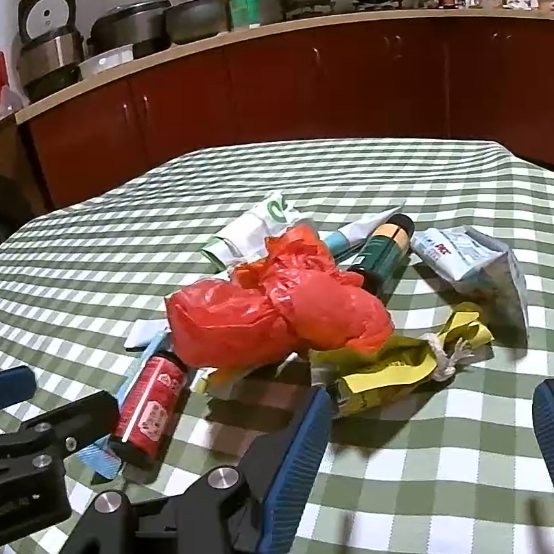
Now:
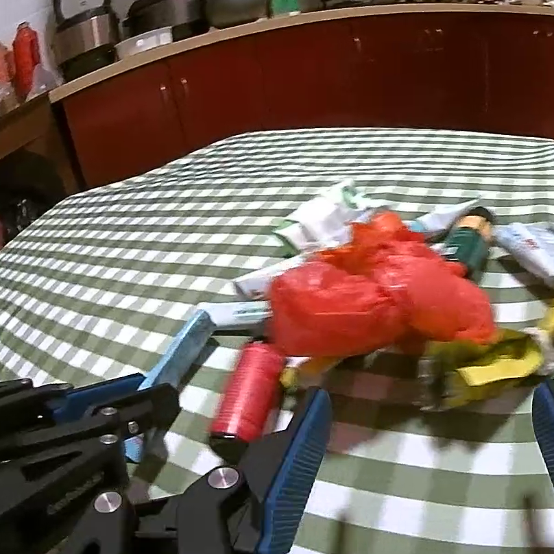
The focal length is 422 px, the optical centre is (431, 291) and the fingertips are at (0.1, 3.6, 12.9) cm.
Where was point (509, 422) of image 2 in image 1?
[405, 428]
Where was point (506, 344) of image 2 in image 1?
[400, 351]
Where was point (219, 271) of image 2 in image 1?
[157, 289]
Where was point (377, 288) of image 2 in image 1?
[265, 300]
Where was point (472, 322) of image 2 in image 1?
[363, 330]
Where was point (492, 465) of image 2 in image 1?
[386, 470]
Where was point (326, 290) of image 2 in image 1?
[217, 304]
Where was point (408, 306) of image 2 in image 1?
[293, 317]
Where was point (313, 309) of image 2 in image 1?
[205, 323]
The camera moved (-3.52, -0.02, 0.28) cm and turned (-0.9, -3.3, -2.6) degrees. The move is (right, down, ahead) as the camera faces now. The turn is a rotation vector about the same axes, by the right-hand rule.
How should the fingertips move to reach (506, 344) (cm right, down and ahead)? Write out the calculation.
Same point in image 1: (400, 351)
Lens distortion: small
Corrected for the turn = (400, 351) rotated by (0.9, 3.3, 2.6) degrees = (422, 343)
Parallax in x = 422 - 506 = -84 px
Pixels from centre = 422 - 431 = -9 px
Depth = (focal length * move right - pixels from centre * move ahead) / parallax = (422 * (-3.52) - (-9) * 0.28) / (-84) = (-1485.44 - (-2.52)) / (-84) = -1482.92 / (-84) = 17.7 cm
Right of the camera = (x - centre x) * depth / focal length = (506 - 431) * 17.7 / 422 = 3.1 cm
Down from the camera = (y - centre y) * depth / focal length = (344 - 291) * 17.7 / 422 = 2.2 cm
Offset = (right, down, depth) - fingertips = (3.1, 2.2, 17.7) - (0.1, 3.6, 12.9) = (3.0, -1.4, 4.8) cm
Between the fingers? no
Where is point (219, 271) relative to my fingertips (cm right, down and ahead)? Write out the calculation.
Same point in image 1: (157, 289)
Lens distortion: too large to triangulate
Depth ≈ 26.4 cm
Right of the camera ≈ -14.7 cm
Down from the camera ≈ -1.3 cm
Offset = (right, down, depth) - fingertips = (-14.7, -1.3, 26.4) - (0.1, 3.6, 12.9) = (-14.8, -4.9, 13.5) cm
Between the fingers? no
